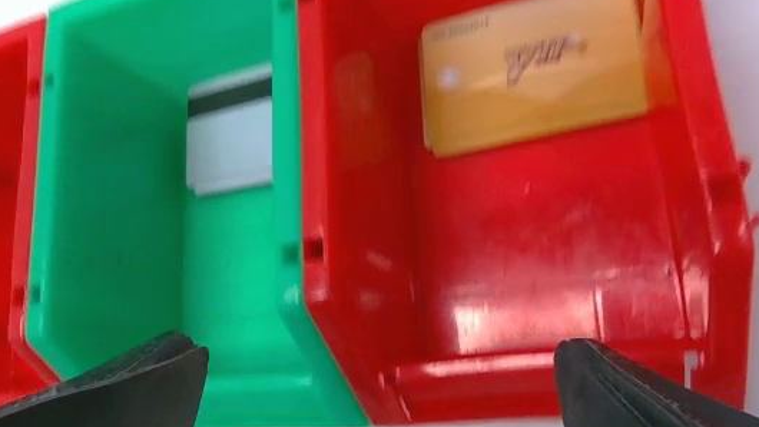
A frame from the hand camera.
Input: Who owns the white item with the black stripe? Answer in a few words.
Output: Can't tell from the photo.
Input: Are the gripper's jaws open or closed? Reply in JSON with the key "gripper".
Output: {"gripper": "open"}
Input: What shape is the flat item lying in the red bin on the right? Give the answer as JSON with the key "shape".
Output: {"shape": "rectangle"}
Input: The distance from the gripper fingertips to the gold card at pixel <537, 62> is what in cm?
Output: 15.7cm
